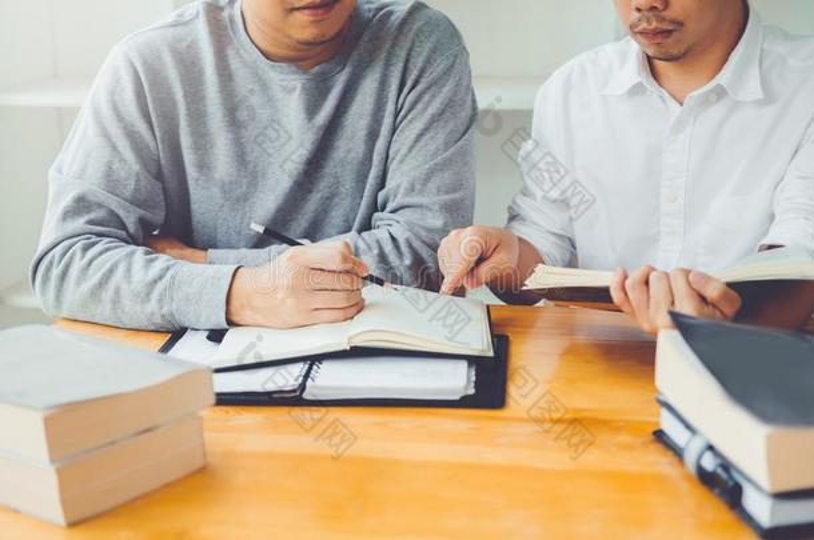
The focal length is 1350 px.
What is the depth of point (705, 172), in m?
1.795
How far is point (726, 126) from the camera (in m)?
1.781
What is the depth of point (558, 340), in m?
1.493
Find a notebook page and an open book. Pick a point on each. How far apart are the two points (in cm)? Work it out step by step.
Notebook page: pixel (390, 379), depth ≈ 134.4 cm
Open book: pixel (371, 330), depth ≈ 138.4 cm
Offset across the image ≈ 5.1 cm
Depth offset = 138.4 - 134.4 = 4.0 cm
Total distance = sqrt(offset across the image^2 + depth offset^2) = sqrt(5.1^2 + 4.0^2) = 6.5 cm
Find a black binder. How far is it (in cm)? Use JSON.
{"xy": [477, 400], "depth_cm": 132.3}
